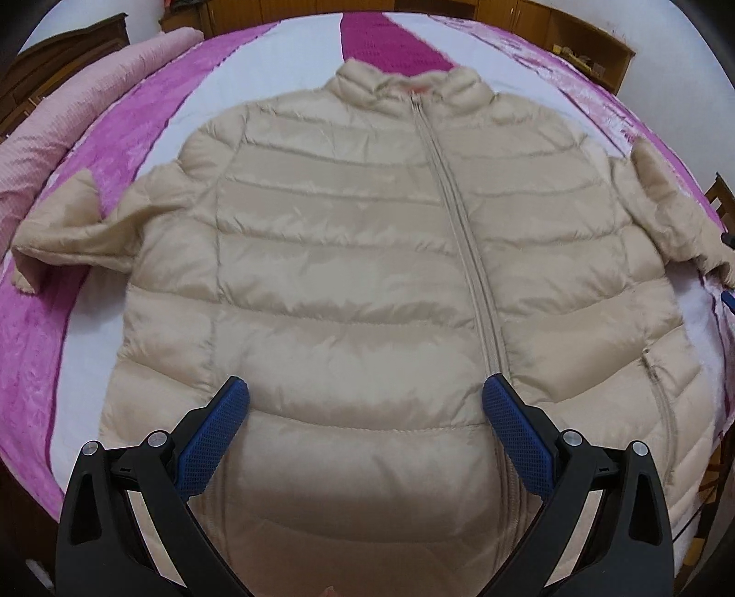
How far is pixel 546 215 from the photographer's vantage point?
16.3 cm

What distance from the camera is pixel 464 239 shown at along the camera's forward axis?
6.20 inches

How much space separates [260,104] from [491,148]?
0.225 m

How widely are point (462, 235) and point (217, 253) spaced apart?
14.5cm

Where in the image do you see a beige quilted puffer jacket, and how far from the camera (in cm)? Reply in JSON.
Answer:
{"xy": [348, 275], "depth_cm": 14.2}

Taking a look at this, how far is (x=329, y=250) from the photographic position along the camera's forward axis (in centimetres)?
15.1

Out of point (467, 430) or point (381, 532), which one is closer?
point (381, 532)

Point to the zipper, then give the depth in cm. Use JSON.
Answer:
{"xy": [459, 229], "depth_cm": 16.2}

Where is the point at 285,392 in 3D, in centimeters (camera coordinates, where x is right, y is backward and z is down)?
(-3.5, -11.5, 4.0)

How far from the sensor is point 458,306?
0.445 feet

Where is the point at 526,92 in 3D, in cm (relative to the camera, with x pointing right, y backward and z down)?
(25.3, -30.0, -32.7)

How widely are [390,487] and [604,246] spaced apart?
0.689ft

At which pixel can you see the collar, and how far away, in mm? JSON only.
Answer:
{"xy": [404, 80], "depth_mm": 257}

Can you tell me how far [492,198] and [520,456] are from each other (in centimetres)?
16.3

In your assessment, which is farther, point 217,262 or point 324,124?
point 324,124

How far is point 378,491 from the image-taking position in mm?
94

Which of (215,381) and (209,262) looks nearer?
(215,381)

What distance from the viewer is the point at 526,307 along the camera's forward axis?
13.4 centimetres

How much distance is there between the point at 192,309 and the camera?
0.134 m

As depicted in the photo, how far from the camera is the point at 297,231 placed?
15.8 centimetres
